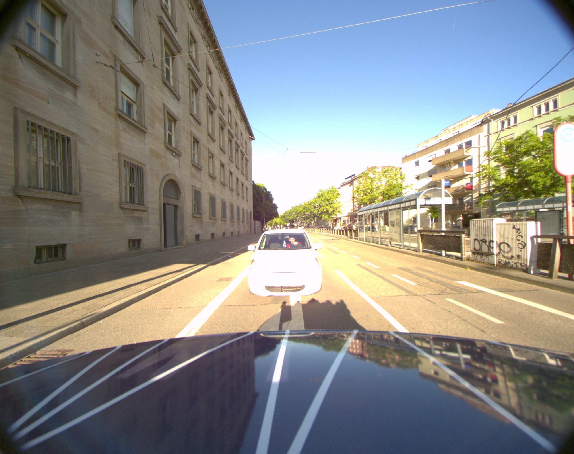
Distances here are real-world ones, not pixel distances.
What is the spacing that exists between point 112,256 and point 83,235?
4.96 feet

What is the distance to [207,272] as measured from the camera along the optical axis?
8056mm

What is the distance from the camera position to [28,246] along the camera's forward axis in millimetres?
5754

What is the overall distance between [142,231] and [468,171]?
4040 centimetres

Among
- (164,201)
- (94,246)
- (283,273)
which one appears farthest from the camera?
(164,201)

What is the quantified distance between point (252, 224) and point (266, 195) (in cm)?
2132

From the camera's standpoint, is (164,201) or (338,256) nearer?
(338,256)

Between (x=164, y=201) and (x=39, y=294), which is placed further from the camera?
(x=164, y=201)

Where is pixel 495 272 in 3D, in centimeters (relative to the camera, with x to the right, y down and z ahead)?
(612, 127, 596)

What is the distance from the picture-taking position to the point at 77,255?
7101 millimetres

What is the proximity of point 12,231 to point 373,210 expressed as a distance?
16.3m

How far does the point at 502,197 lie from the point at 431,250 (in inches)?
1028

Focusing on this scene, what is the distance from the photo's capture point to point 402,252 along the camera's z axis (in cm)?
1030

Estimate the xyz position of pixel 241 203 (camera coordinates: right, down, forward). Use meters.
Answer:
(-7.24, -3.99, 31.35)

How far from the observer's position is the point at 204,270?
26.6 ft

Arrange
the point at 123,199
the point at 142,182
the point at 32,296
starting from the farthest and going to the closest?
the point at 142,182 > the point at 123,199 > the point at 32,296

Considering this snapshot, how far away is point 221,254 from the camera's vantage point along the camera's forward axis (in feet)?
39.3

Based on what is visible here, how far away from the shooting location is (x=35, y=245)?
5905mm

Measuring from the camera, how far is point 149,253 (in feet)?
34.9

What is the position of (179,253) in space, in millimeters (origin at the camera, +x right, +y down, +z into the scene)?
(-6510, 1430, 12082)

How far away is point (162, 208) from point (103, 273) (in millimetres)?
5691

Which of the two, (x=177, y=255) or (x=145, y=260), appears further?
(x=177, y=255)

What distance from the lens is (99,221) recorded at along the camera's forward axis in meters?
7.92
